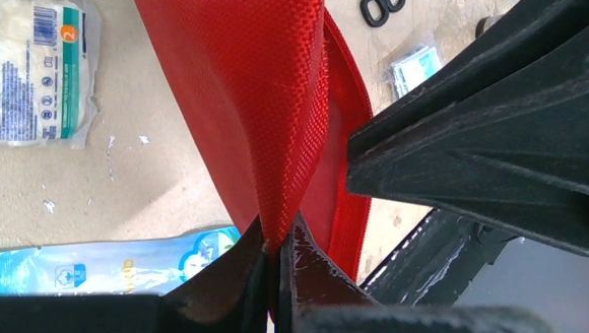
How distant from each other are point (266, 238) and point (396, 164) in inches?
1.82

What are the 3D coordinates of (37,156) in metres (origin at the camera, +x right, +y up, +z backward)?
(-0.158, 0.006, -0.270)

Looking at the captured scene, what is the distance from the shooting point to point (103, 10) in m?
0.283

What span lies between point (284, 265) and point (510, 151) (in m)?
0.070

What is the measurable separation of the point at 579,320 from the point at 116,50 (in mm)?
791

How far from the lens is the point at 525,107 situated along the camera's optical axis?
10.2 centimetres

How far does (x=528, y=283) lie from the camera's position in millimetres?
605

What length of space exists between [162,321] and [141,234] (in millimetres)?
291

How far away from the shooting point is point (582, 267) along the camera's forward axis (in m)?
0.699

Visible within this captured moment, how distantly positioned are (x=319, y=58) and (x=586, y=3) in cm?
7.3

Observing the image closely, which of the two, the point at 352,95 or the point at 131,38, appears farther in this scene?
the point at 131,38

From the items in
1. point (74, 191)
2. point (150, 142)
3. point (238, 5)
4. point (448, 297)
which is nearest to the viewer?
point (238, 5)

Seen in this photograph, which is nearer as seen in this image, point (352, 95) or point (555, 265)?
point (352, 95)

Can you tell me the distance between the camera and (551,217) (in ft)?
0.422

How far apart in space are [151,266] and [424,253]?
30.0cm

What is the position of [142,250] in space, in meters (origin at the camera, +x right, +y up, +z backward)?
(-0.104, -0.057, -0.306)

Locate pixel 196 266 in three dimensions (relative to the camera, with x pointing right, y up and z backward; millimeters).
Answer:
(-70, -72, -319)

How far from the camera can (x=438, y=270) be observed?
0.493 meters

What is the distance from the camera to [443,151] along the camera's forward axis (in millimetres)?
123

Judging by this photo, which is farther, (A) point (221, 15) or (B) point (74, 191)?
(B) point (74, 191)

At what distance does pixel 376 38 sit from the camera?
1.382ft

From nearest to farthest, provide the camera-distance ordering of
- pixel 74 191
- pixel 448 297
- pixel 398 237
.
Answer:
1. pixel 74 191
2. pixel 398 237
3. pixel 448 297

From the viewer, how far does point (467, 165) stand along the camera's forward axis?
0.125 m
